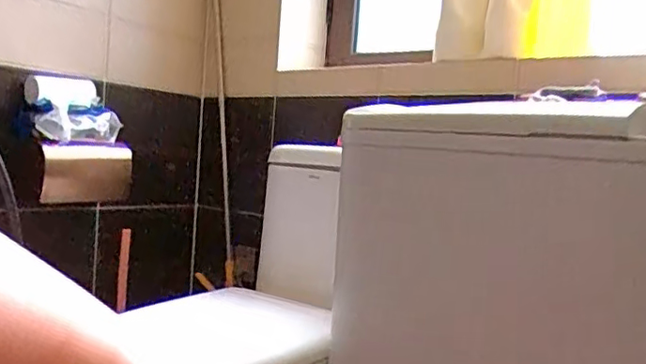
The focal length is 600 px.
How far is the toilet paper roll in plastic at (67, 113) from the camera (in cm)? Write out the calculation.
Opposite edges: (27, 115), (117, 115)
True size ≈ 20.2 cm
Size in pixels = 117 - 27 = 90 px
Distance = focal length × true size / size in pixels = 600 × 20.2 / 90 = 134.7 cm
